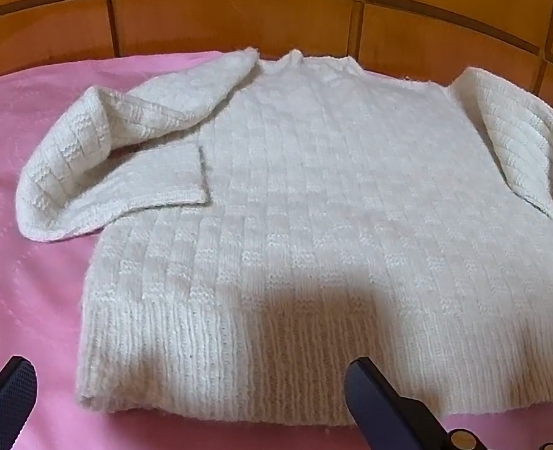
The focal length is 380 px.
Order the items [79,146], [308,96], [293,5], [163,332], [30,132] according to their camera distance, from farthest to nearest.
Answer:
[293,5] > [308,96] > [30,132] > [79,146] > [163,332]

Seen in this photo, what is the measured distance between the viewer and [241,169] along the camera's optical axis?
1.080 feet

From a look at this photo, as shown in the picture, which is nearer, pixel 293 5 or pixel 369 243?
pixel 369 243

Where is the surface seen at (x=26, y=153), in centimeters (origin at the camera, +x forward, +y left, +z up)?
(32.8, 25.7, 8.2)

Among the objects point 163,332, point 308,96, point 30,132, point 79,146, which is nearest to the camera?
point 163,332

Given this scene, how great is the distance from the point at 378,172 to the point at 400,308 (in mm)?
156

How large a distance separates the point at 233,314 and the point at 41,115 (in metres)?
0.363

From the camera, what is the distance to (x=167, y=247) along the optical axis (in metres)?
0.254

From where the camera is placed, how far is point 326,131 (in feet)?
1.269

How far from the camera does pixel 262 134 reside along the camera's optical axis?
0.374m

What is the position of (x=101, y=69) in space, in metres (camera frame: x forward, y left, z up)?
(0.495, 0.252, 0.244)

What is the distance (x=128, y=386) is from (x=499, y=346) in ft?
0.774

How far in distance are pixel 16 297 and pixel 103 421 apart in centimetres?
11.2

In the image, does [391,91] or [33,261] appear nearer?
[33,261]

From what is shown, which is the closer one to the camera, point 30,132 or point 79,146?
point 79,146

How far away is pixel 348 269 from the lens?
0.253 metres

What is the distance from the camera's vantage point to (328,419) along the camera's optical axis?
17.5 cm

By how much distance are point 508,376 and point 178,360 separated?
0.212 m

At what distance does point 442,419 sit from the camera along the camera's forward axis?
18.3 cm

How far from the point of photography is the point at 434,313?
9.07 inches

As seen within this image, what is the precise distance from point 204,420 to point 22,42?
2.272ft

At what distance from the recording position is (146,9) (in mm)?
513

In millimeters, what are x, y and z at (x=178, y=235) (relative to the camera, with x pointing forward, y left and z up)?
(263, 69, -7)
